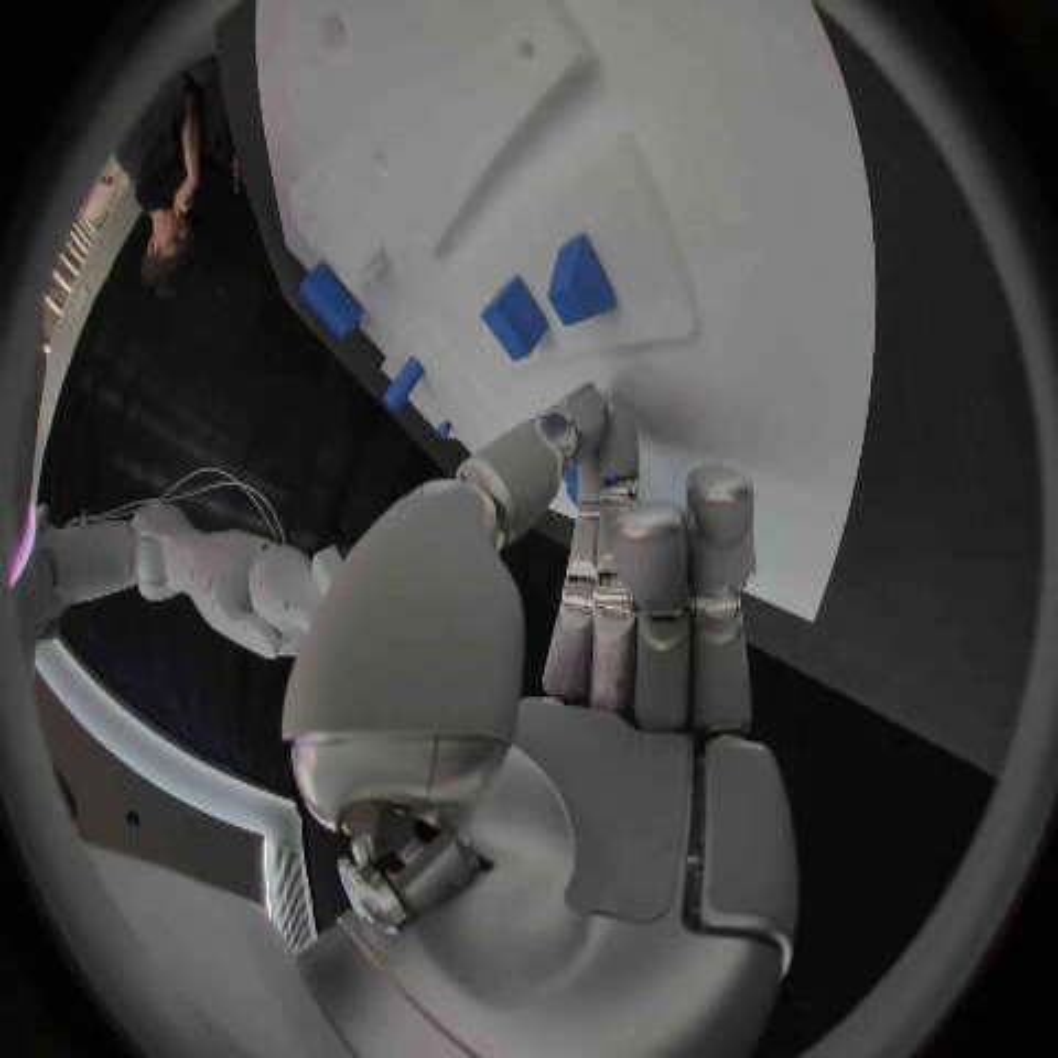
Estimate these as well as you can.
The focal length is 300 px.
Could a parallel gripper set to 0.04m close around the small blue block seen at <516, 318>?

Yes.

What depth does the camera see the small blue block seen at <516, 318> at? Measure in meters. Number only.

0.099

